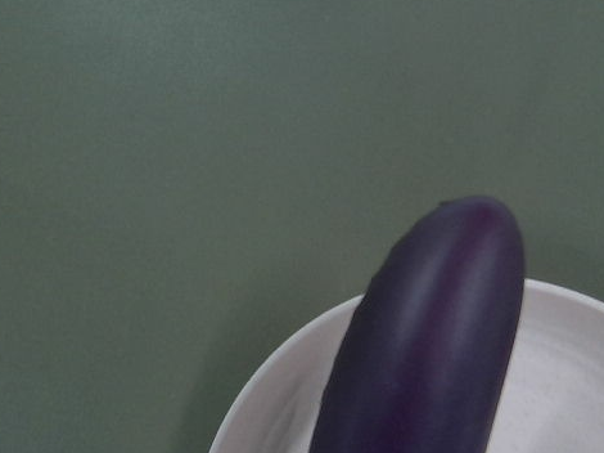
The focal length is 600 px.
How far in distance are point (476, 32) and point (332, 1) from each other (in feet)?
0.209

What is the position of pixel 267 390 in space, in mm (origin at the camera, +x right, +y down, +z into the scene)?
(-12, 60, 216)

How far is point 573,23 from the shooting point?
0.785 feet

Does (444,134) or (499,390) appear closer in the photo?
(499,390)

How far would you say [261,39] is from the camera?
0.271m

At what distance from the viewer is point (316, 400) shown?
228 mm

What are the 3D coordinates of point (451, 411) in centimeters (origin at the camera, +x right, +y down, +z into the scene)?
(4.0, 5.0, 15.7)

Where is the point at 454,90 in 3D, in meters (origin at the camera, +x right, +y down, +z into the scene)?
(0.063, -0.056, 0.246)

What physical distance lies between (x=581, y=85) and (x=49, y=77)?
0.238 meters

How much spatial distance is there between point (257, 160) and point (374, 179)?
52 millimetres

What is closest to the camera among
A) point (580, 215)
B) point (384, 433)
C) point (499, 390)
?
point (384, 433)

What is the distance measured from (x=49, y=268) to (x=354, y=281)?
14.0 centimetres

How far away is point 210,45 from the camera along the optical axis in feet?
0.907

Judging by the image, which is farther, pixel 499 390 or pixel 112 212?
pixel 112 212

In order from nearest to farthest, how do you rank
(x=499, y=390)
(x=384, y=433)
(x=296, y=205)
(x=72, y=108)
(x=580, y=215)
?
(x=384, y=433) → (x=499, y=390) → (x=580, y=215) → (x=296, y=205) → (x=72, y=108)

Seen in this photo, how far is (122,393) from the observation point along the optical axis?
258 millimetres

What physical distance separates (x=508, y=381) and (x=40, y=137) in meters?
0.235

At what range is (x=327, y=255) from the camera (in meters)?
0.247

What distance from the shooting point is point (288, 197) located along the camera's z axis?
25.6 cm

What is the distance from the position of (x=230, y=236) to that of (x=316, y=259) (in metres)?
0.040

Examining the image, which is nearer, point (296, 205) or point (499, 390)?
point (499, 390)

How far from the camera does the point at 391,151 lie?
24.9cm

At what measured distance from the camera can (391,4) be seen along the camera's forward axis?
259 mm
